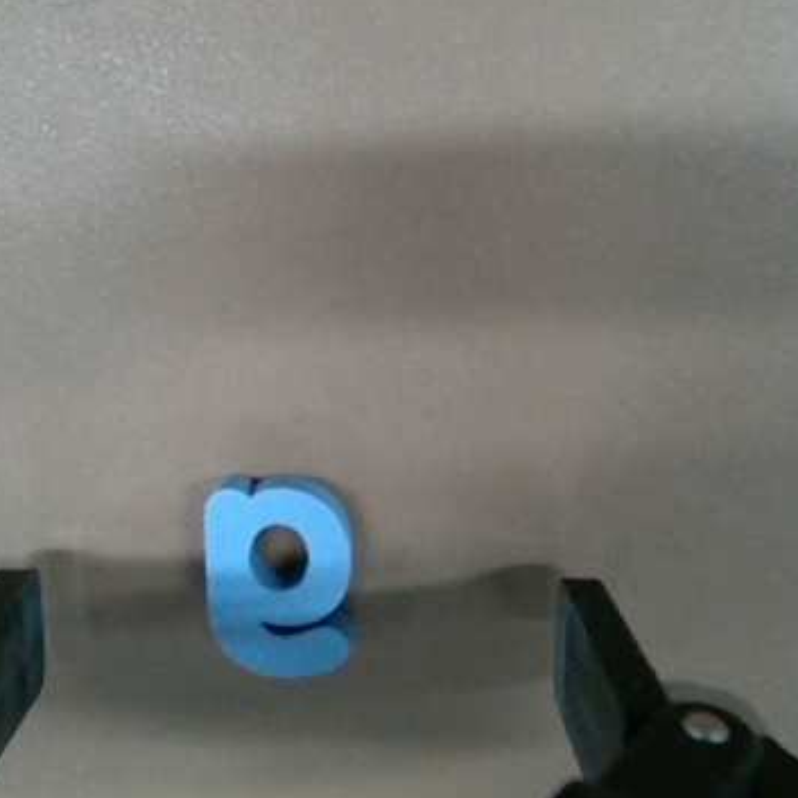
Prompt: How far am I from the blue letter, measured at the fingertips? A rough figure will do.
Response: 2 cm

